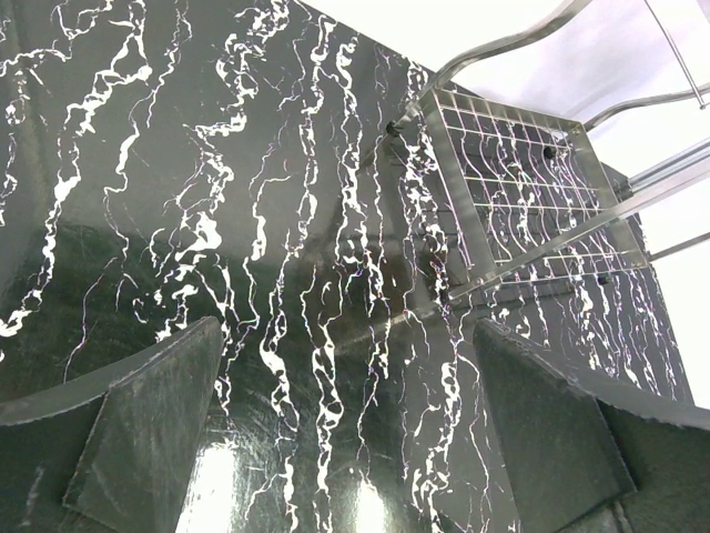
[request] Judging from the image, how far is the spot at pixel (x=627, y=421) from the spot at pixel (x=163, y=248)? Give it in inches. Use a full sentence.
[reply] A string stretched from the spot at pixel (x=627, y=421) to the spot at pixel (x=163, y=248) would measure 15.9 inches.
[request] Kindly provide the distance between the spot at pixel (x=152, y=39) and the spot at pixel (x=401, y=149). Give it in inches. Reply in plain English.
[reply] Straight-line distance, the spot at pixel (x=152, y=39) to the spot at pixel (x=401, y=149): 13.2 inches.
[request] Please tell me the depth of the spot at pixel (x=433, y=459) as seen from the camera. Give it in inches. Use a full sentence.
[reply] The camera is separated from the spot at pixel (x=433, y=459) by 18.2 inches.
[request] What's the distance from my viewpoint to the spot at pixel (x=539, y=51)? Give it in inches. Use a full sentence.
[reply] In this image, the depth of the spot at pixel (x=539, y=51) is roughly 27.3 inches.
